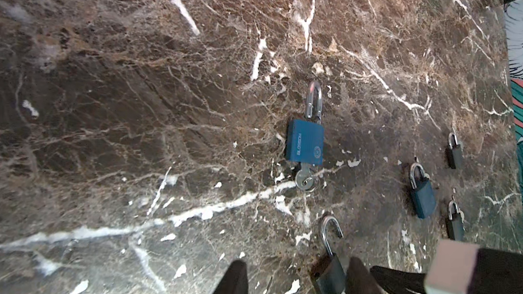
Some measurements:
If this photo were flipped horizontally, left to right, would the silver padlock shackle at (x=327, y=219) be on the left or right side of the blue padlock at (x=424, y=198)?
Right
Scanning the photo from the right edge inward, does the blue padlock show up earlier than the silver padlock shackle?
Yes
